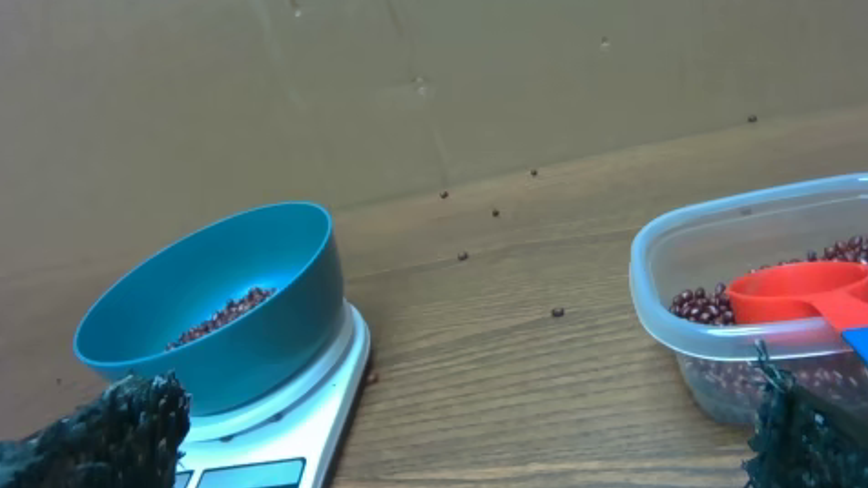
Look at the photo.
Before grasping the white scale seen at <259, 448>, does the gripper need to go left? Return a boolean.
true
Left or right of the gripper: the blue bowl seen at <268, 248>? Answer in a sentence.
Relative to my fingers, the blue bowl is on my left.
How far is the white scale from me, looking through this camera? Answer in a sentence.
The white scale appears at a camera distance of 13.2 inches.
Are the gripper fingertips closer than 20 inches to the orange scoop seen at <828, 297>? Return a boolean.
true
